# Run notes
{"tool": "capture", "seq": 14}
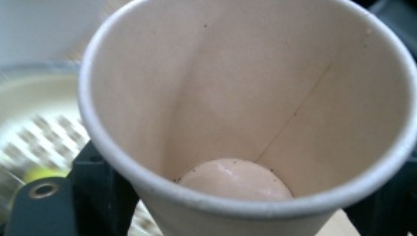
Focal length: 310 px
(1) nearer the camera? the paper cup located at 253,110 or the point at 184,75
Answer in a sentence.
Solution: When the paper cup located at 253,110 and the point at 184,75 are compared by distance to the camera, the closer is the point at 184,75.
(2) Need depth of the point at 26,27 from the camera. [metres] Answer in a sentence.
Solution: The scene depth at the point at 26,27 is 0.261 m.
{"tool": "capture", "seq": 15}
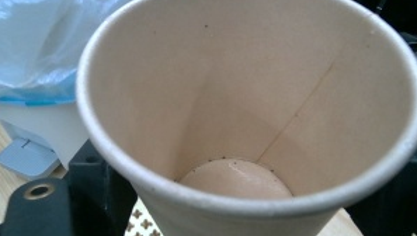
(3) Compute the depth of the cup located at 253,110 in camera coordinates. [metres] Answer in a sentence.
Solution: In this image, the depth of the cup located at 253,110 is roughly 0.133 m.
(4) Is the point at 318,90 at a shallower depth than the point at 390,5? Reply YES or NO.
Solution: YES
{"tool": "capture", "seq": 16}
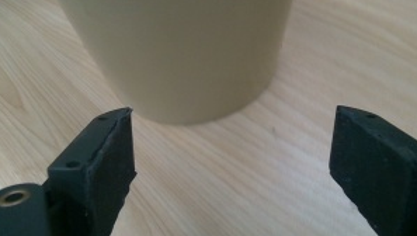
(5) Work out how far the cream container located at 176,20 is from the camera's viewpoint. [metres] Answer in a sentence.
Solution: From the lens, the cream container located at 176,20 is about 0.137 m away.
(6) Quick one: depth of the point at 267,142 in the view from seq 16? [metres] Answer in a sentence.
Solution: By my estimate, the point at 267,142 in the view from seq 16 is 0.198 m from the camera.
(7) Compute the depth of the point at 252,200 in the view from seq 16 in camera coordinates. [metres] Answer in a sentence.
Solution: The point at 252,200 in the view from seq 16 lies at roughly 0.178 m from the camera.
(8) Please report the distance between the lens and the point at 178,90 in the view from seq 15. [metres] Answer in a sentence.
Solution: Looking through the camera, the point at 178,90 in the view from seq 15 is about 0.113 m away.
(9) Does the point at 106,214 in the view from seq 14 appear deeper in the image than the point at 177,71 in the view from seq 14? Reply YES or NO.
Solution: NO
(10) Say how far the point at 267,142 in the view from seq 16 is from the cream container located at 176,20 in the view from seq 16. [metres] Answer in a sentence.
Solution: The cream container located at 176,20 in the view from seq 16 lies at a distance from the point at 267,142 in the view from seq 16 of about 0.100 m.
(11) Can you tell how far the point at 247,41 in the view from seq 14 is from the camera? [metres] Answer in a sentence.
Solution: The range from the camera to the point at 247,41 in the view from seq 14 is 0.105 m.
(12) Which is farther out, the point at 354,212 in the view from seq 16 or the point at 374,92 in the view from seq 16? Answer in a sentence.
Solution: Of the pair the point at 354,212 in the view from seq 16 and the point at 374,92 in the view from seq 16, the one farther out is the point at 374,92 in the view from seq 16.
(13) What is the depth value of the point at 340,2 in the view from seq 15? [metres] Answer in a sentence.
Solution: The point at 340,2 in the view from seq 15 sits 0.081 m from the camera.
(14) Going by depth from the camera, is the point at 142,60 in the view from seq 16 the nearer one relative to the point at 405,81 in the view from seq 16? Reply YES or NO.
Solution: YES
